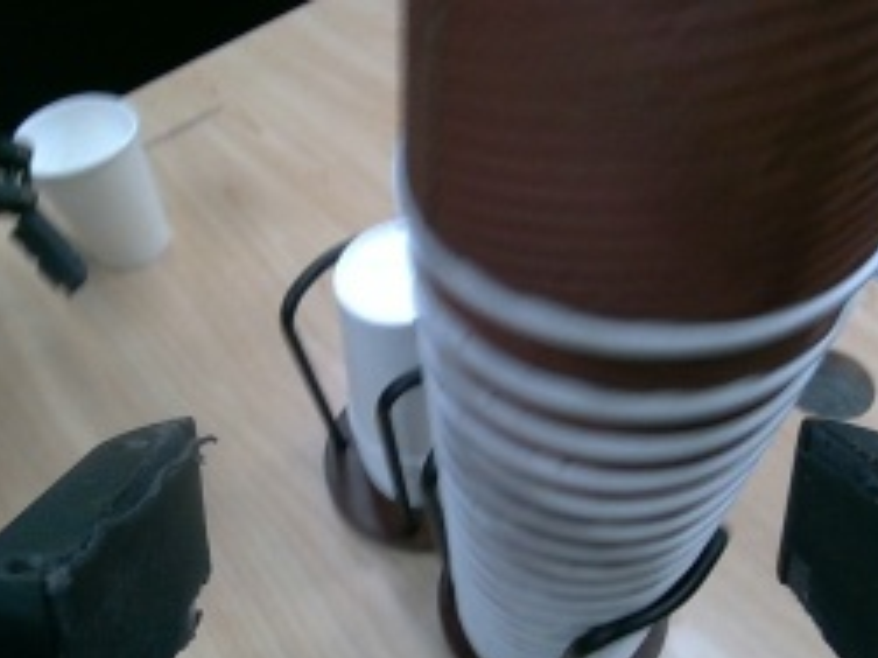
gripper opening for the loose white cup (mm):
63
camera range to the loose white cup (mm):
457
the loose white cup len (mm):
110
